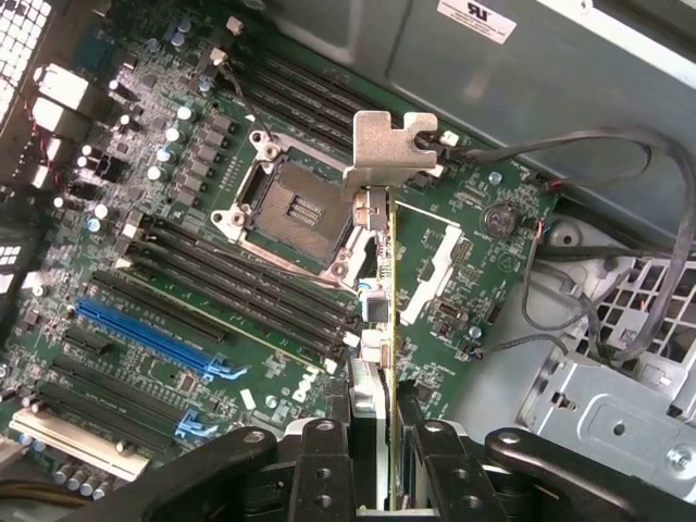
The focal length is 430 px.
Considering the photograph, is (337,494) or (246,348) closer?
(337,494)

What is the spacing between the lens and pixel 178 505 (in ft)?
0.270

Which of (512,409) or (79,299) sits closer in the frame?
(79,299)

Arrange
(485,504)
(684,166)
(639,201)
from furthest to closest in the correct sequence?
1. (639,201)
2. (684,166)
3. (485,504)

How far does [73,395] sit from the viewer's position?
0.896 ft

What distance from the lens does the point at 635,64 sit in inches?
5.25

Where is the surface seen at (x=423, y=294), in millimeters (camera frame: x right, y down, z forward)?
(41, 15, 229)

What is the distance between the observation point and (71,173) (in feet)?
0.866

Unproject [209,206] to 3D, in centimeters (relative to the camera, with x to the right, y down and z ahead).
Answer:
(-8.7, -3.8, 27.0)

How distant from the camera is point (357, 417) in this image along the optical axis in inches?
5.16

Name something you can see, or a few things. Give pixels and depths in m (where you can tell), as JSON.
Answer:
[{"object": "gpu", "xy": [375, 299]}, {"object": "green printed motherboard", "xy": [195, 272], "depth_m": 0.270}]

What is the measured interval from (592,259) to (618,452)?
140mm

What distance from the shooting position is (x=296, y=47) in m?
0.265

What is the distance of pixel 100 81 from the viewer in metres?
0.261

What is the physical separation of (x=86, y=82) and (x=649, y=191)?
0.315 metres

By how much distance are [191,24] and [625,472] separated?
13.59 inches

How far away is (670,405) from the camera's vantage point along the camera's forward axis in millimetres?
206

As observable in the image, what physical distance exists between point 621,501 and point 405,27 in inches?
7.65
